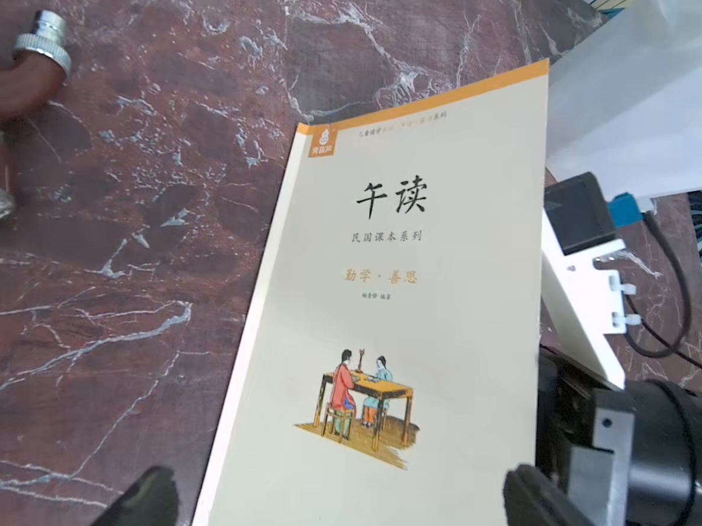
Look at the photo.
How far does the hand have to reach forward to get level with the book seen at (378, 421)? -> about 70 mm
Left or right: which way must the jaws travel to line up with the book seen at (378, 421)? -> right
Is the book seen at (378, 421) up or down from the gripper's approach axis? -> down
